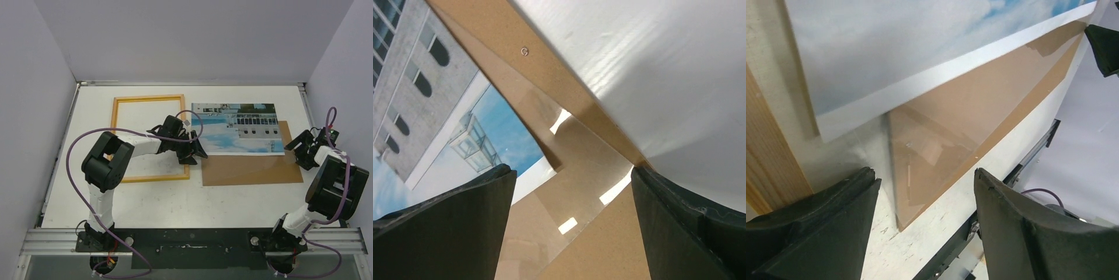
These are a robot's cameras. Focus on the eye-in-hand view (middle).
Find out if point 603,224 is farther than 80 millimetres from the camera yep
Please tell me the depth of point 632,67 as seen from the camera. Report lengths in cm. About 13.0 centimetres.
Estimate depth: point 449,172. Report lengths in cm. Close to 24.0 centimetres.
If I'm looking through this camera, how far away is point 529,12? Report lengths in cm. About 14.7 centimetres from the camera.
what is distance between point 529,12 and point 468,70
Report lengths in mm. Estimated: 65 millimetres.
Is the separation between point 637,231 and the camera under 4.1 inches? nope
